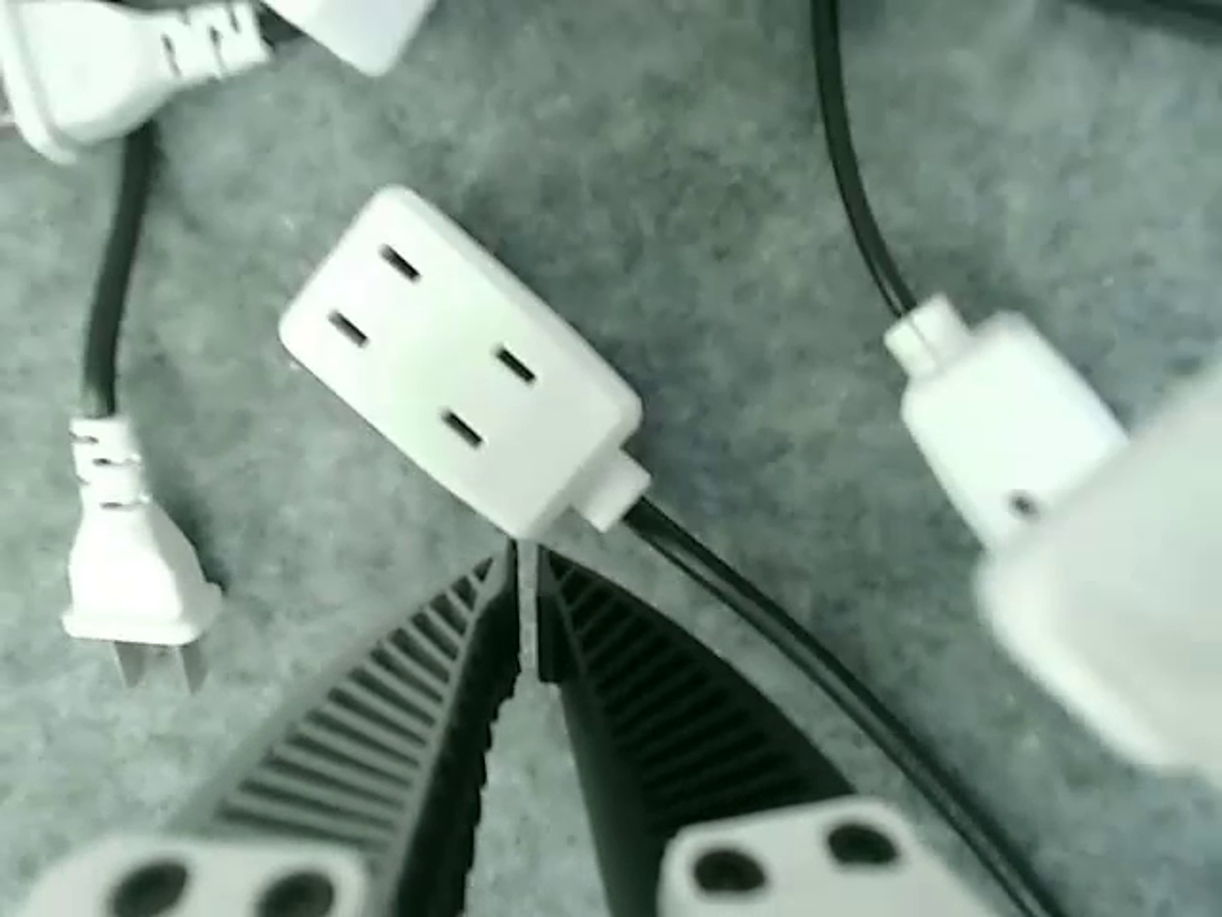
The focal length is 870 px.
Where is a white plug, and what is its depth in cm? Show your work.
Position in the image: (409, 323)
Edges: (333, 254), (625, 509)
Span in pixels = √((625 - 333)² + (509 - 254)²) = 388 px
Physical span ≈ 5.1 cm
Distance from the camera = focal length · physical span / span in pixels = 870 · 5.1 / 388 = 11.4 cm
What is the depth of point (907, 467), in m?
0.12
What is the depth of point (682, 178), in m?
0.11
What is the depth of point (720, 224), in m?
0.11
